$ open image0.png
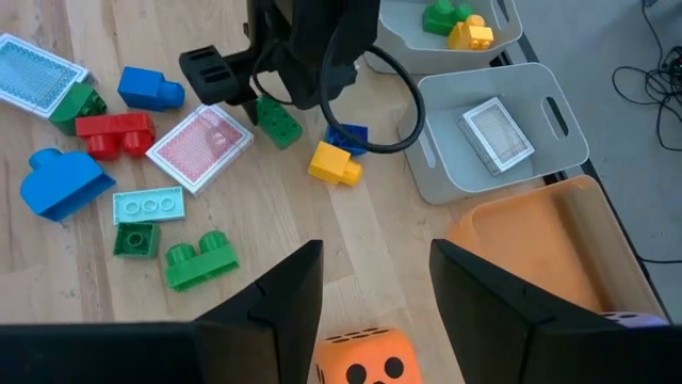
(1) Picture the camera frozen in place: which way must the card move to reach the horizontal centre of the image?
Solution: right
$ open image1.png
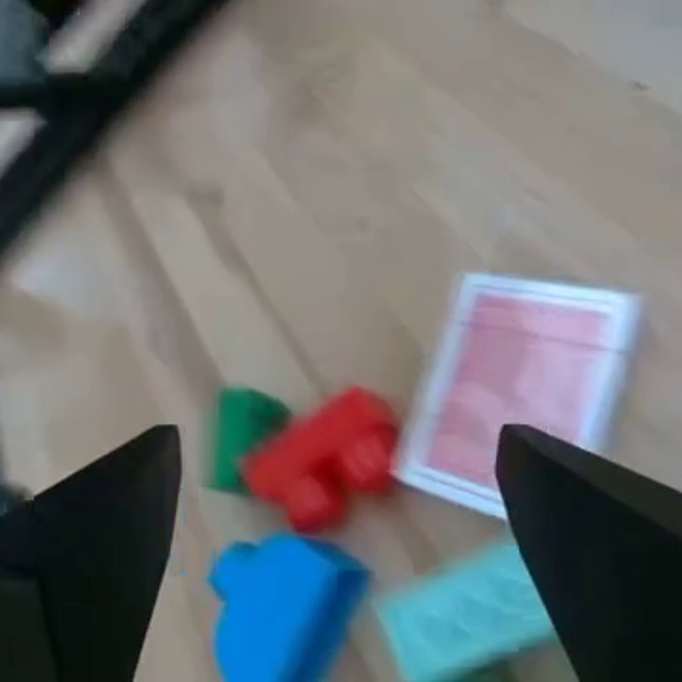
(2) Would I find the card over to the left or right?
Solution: right
